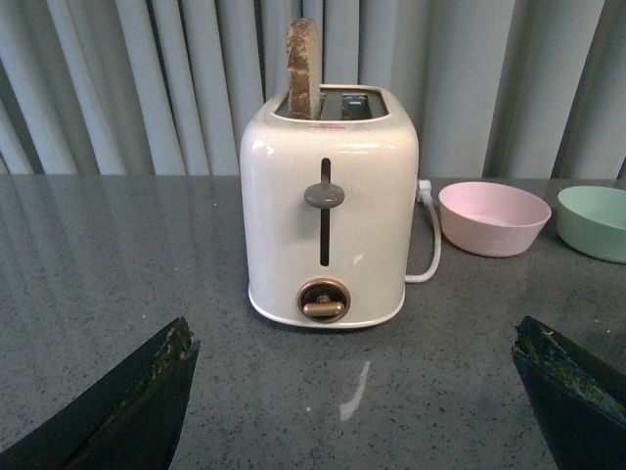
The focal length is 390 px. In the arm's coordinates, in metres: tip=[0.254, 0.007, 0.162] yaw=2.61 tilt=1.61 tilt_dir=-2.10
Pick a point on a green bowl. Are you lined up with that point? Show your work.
Green bowl: at (594, 220)
Spot straight below the gripper: below the image
Offset right in the image ≈ 0.279 m
Offset up in the image ≈ 0.275 m
Image right, in the arm's axes = (cos(yaw), sin(yaw)) = (cos(2.61), sin(2.61)) = (-0.862, 0.507)
Image up, in the arm's axes = (-sin(yaw), cos(yaw)) = (-0.507, -0.862)
Move = offset right × image right + offset up × image up = 0.279 × (-0.862, 0.507) + 0.275 × (-0.507, -0.862) = (-0.380, -0.096) m
Goal = tip + move = (0.254, 0.007) + (-0.380, -0.096) = (-0.126, -0.089) m
Distance to move = √((-0.380)² + (-0.096)²) = 0.392 m
Lined up (within 0.02 m)? 0.392 ≥ 0.02, so no
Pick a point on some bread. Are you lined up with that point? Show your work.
Bread: at (304, 54)
Spot straight below the gripper: below the image
Offset right in the image ≈ -0.015 m
Offset up in the image ≈ 0.244 m
Image right, in the arm's axes = (cos(yaw), sin(yaw)) = (cos(2.61), sin(2.61)) = (-0.862, 0.507)
Image up, in the arm's axes = (-sin(yaw), cos(yaw)) = (-0.507, -0.862)
Move = offset right × image right + offset up × image up = -0.015 × (-0.862, 0.507) + 0.244 × (-0.507, -0.862) = (-0.111, -0.218) m
Goal = tip + move = (0.254, 0.007) + (-0.111, -0.218) = (0.143, -0.211) m
Distance to move = √((-0.111)² + (-0.218)²) = 0.245 m
Lined up (within 0.02 m)? 0.245 ≥ 0.02, so no
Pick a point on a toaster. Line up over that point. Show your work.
Toaster: at (328, 206)
Spot straight below the gripper: below the image
Offset right in the image ≈ 0.001 m
Offset up in the image ≈ 0.126 m
Image right, in the arm's axes = (cos(yaw), sin(yaw)) = (cos(2.61), sin(2.61)) = (-0.862, 0.507)
Image up, in the arm's axes = (-sin(yaw), cos(yaw)) = (-0.507, -0.862)
Move = offset right × image right + offset up × image up = 0.001 × (-0.862, 0.507) + 0.126 × (-0.507, -0.862) = (-0.065, -0.108) m
Goal = tip + move = (0.254, 0.007) + (-0.065, -0.108) = (0.189, -0.101) m
Distance to move = √((-0.065)² + (-0.108)²) = 0.126 m
Lined up before the move (within 0.02 m)? 0.126 ≥ 0.02, so no
